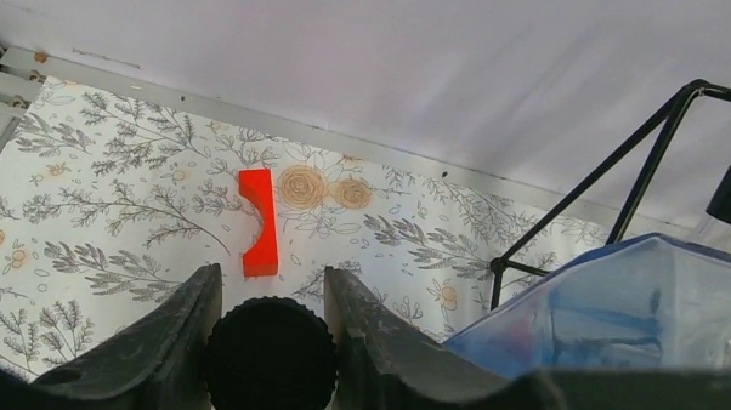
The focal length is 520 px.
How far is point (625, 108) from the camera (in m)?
0.338
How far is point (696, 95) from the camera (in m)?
0.208
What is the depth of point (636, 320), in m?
0.106
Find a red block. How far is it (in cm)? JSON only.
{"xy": [262, 256], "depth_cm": 36.5}
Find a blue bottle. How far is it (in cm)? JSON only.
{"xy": [621, 306], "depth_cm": 10.9}
